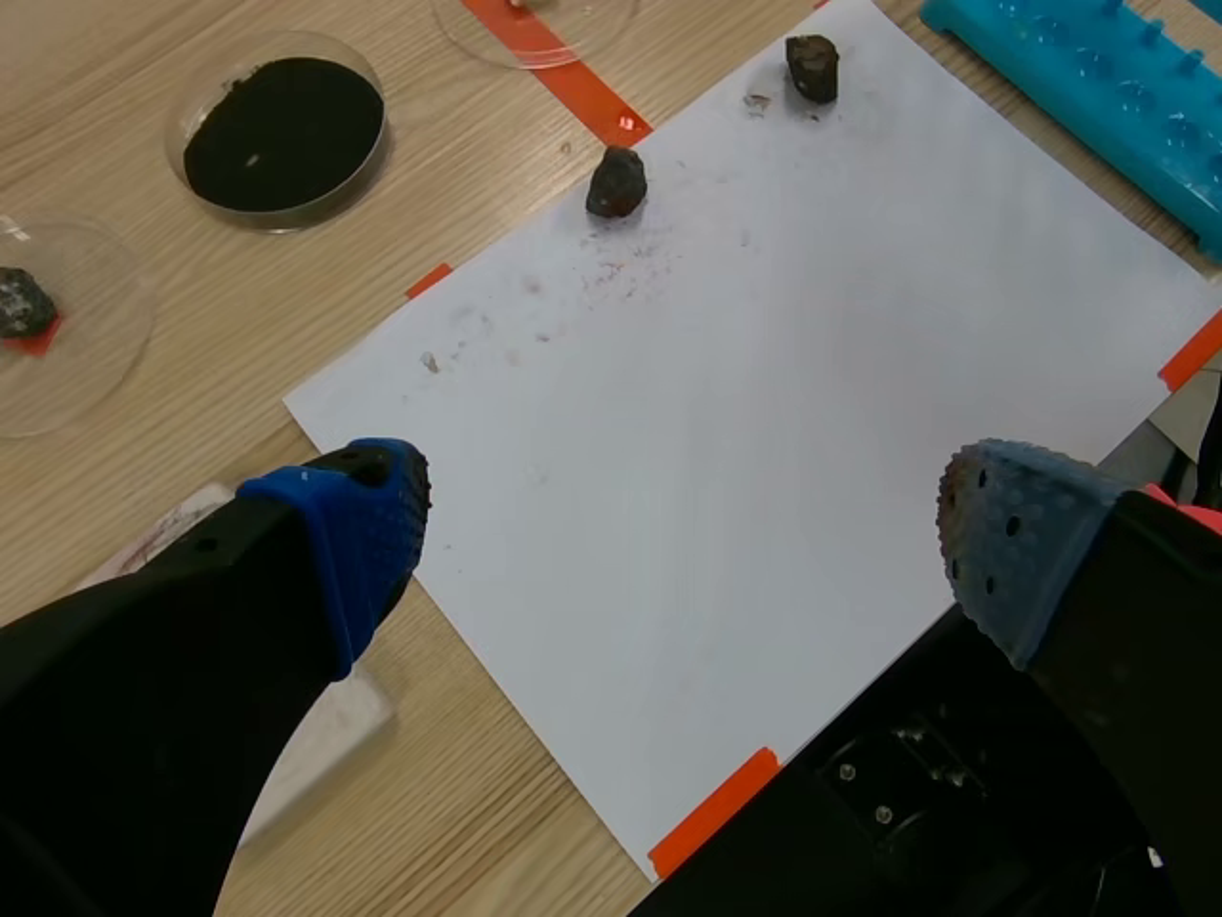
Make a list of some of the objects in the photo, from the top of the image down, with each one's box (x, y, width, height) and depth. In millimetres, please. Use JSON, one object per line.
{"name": "white paper sheet", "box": [286, 0, 928, 875], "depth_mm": 267}
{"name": "orange tape strip", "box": [464, 0, 189, 147], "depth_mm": 322}
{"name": "blue plastic rack", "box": [922, 0, 300, 260], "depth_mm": 291}
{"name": "petri dish", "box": [164, 32, 227, 201], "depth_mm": 304}
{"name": "dark rock", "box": [785, 34, 53, 69], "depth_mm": 294}
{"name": "black powder", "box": [183, 57, 201, 157], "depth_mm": 304}
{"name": "dark rock", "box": [586, 147, 61, 71], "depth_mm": 280}
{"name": "petri dish", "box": [0, 214, 155, 223], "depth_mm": 286}
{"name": "dark rock", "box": [0, 267, 57, 73], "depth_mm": 272}
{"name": "orange tape strip", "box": [649, 749, 132, 130], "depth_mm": 237}

